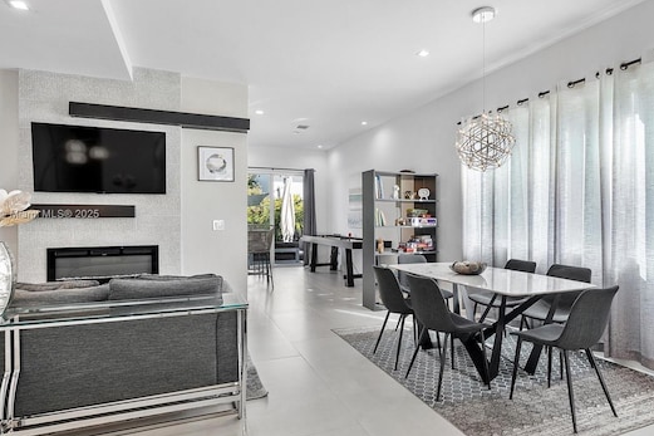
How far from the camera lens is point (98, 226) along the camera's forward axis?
14.9ft

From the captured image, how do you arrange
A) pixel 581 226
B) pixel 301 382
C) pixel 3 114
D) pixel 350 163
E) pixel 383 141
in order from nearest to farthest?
pixel 301 382
pixel 581 226
pixel 3 114
pixel 383 141
pixel 350 163

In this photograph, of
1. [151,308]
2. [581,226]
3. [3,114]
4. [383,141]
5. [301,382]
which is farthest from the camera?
[383,141]

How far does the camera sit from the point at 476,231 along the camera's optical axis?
16.2 feet

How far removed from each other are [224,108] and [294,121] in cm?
233

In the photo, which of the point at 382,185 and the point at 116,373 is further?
the point at 382,185

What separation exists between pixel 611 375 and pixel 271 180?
810cm

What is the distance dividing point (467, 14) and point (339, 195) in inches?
245

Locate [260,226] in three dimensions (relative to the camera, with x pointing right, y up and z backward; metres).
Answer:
(-1.65, -0.22, -9.77)

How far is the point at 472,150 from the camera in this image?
368 centimetres

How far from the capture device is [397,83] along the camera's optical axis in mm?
5216

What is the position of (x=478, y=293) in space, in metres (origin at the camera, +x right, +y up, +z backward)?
(1.69, -0.84, -4.25)

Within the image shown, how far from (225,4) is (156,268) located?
9.86 ft

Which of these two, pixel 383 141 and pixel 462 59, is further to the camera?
pixel 383 141

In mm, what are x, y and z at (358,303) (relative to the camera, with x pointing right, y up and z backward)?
(473, -1257, -5708)

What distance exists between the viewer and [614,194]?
322 cm

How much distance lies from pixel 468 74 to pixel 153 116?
3.92m

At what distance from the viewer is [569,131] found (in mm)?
3671

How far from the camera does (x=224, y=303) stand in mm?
2206

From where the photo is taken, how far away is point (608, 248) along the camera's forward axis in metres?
3.27

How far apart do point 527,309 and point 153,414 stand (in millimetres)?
2977

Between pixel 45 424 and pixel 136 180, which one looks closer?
pixel 45 424

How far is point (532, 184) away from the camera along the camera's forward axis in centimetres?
405
